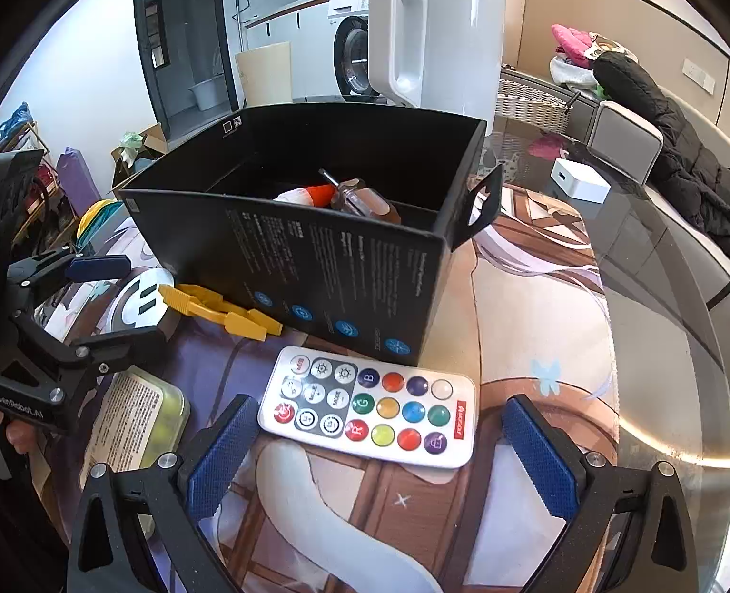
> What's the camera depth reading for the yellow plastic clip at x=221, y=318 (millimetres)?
120
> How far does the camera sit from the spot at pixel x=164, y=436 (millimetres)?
92
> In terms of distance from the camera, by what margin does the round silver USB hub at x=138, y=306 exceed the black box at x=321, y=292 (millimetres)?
29
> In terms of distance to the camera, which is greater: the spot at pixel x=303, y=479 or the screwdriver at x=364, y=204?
screwdriver at x=364, y=204
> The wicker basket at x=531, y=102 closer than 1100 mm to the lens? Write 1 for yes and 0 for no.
1
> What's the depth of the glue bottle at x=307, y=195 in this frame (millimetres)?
175
